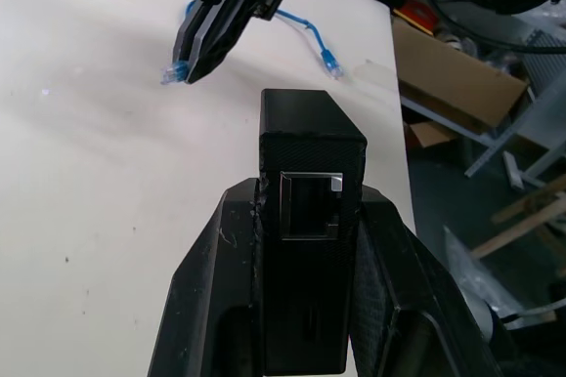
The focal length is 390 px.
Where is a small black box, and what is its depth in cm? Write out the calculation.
Location: (312, 147)
Endpoints: (261, 231), (354, 235)
Apparent size = sqrt((354 - 261)**2 + (235 - 231)**2) = 93 px
Actual size ~ 1.9 cm
Depth = focal length * actual size / apparent size = 390 * 1.9 / 93 = 8.0 cm
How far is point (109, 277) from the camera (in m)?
0.194
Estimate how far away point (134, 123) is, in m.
0.273
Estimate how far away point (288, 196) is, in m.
0.075
